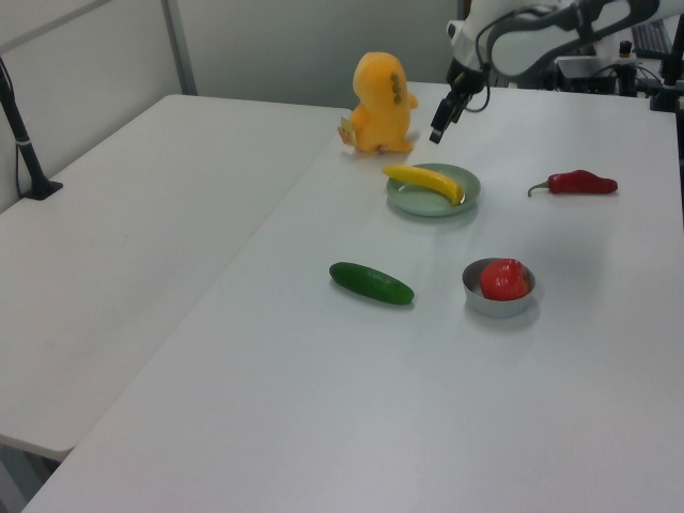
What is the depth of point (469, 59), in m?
1.152
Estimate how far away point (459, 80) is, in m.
1.195
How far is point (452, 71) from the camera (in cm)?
120.0
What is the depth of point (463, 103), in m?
1.237
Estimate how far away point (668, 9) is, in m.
0.912
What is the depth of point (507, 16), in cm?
108.4
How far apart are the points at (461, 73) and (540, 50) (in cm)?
21.1
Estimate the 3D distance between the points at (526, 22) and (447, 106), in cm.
23.8
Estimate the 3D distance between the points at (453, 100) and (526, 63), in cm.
21.8
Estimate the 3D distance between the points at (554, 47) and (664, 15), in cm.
15.1
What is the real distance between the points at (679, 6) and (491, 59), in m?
0.270
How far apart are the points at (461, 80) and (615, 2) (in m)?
0.324
